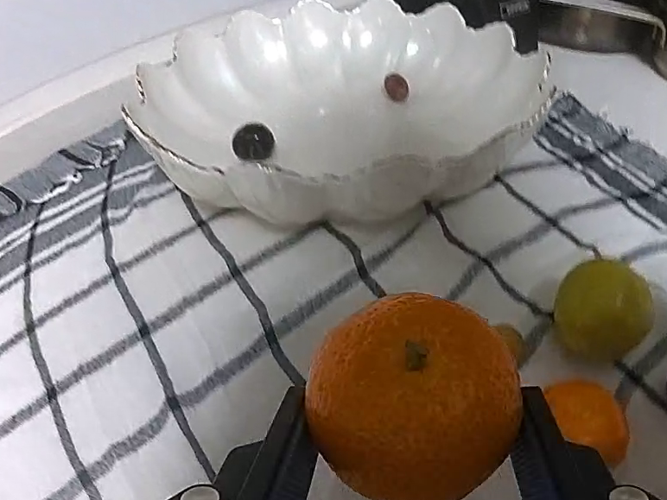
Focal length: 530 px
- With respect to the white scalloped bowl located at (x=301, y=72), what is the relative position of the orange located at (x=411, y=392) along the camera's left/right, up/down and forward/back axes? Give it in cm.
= 9.4 right, 18.5 down, 32.8 back
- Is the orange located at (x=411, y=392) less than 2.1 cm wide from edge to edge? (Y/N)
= N.
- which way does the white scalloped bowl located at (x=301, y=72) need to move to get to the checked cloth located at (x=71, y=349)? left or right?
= left
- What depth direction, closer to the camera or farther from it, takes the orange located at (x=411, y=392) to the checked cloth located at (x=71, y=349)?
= farther
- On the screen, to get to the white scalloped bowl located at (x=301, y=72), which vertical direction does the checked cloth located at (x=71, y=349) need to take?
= up
